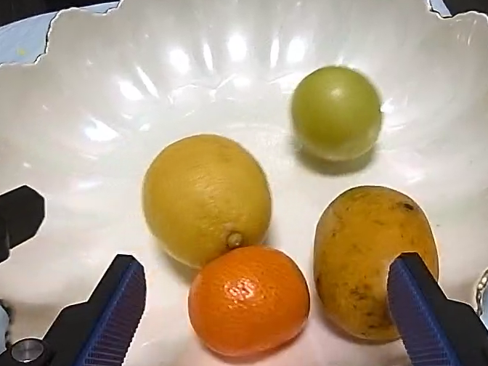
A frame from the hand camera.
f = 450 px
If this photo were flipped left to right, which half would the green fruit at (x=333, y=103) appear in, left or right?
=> left
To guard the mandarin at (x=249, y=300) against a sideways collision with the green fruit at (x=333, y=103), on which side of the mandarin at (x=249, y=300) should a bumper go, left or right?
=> right
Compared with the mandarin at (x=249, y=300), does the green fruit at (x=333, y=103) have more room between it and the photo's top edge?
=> no
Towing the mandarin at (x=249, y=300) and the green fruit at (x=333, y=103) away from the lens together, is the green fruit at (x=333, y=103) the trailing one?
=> no
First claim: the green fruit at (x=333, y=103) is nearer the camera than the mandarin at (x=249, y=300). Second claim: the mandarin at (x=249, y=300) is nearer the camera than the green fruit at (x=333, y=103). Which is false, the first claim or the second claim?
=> the first claim
